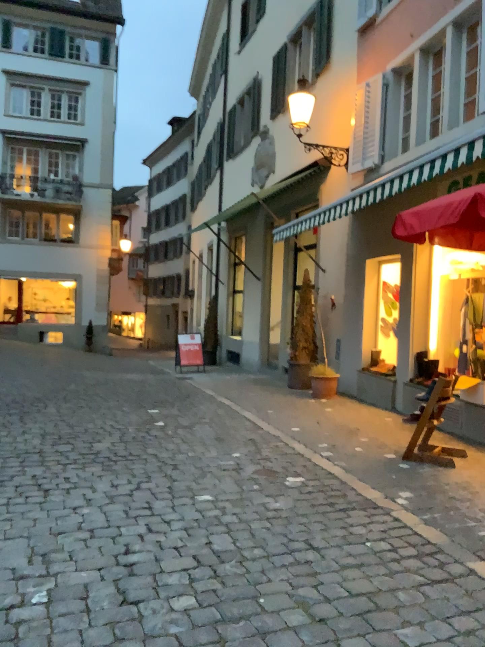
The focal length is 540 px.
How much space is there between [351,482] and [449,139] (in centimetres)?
275

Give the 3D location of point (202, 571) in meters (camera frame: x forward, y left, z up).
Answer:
(2.68, 0.20, -1.27)

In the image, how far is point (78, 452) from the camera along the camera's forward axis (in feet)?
15.2

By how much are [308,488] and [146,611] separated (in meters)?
1.94

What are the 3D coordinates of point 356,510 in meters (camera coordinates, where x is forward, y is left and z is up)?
(3.60, -0.77, -1.30)

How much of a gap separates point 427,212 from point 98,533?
2619mm

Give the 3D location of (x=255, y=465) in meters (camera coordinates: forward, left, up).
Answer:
(4.54, -0.12, -1.26)

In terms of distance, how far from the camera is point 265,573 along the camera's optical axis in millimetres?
2676

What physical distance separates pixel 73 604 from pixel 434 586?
67.6 inches

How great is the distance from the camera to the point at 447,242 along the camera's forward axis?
330cm

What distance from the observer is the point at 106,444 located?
4.93 m

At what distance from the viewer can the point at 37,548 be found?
9.34 feet

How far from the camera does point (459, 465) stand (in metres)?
4.59

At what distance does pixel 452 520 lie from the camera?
3.48 m

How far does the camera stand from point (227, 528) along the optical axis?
3.21 metres

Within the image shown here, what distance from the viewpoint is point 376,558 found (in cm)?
290
